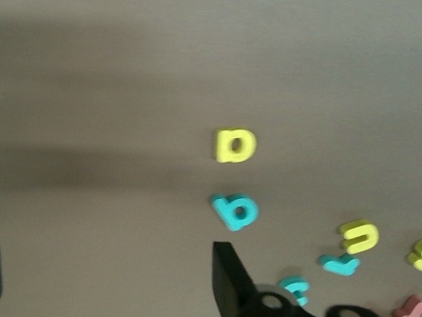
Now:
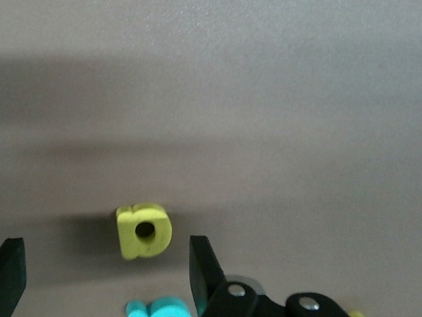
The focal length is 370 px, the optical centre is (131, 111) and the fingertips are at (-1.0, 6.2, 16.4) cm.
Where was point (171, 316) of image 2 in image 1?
[243, 205]
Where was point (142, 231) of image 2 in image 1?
[233, 144]
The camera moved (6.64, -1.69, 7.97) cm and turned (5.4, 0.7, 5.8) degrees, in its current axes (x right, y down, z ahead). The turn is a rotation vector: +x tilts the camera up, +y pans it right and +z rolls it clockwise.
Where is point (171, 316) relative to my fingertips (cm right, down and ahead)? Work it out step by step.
Same point in image 1: (243, 205)
Lens distortion: small
Without the rotation = (243, 205) rotated by (-5.4, -0.7, -5.8) degrees = (252, 231)
Parallax in y = 231 - 316 = -85 px
Pixels from centre = 231 - 111 = 120 px
Depth = (focal length * move down - pixels from centre * move ahead) / parallax = (370 * (-1.69) - 120 * 7.97) / (-85) = (-625.3 - 956.4) / (-85) = -1581.7 / (-85) = 18.6 cm
Right of the camera = (x - centre x) * depth / focal length = (171 - 131) * 18.6 / 370 = 2.0 cm
Down from the camera = (y - centre y) * depth / focal length = (316 - 111) * 18.6 / 370 = 10.3 cm
Offset = (right, down, depth) - fingertips = (2.0, 10.3, 18.6) - (-1.0, 6.2, 16.4) = (3.0, 4.1, 2.2) cm
Would closing now pinch that exact spot? no
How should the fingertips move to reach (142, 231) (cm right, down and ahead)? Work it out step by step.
Same point in image 1: (233, 144)
Lens distortion: small
Without the rotation = (233, 144) rotated by (-5.4, -0.7, -5.8) degrees = (234, 169)
Parallax in x = 234 - 142 = 92 px
Pixels from centre = 234 - 131 = 103 px
Depth = (focal length * move right - pixels from centre * move ahead) / parallax = (370 * 6.64 - 103 * 7.97) / 92 = (2456.8 - 820.91) / 92 = 1635.89 / 92 = 17.8 cm
Right of the camera = (x - centre x) * depth / focal length = (142 - 131) * 17.8 / 370 = 0.5 cm
Down from the camera = (y - centre y) * depth / focal length = (231 - 111) * 17.8 / 370 = 5.8 cm
Offset = (right, down, depth) - fingertips = (0.5, 5.8, 17.8) - (-1.0, 6.2, 16.4) = (1.5, -0.4, 1.4) cm
Would closing now pinch that exact spot? maybe
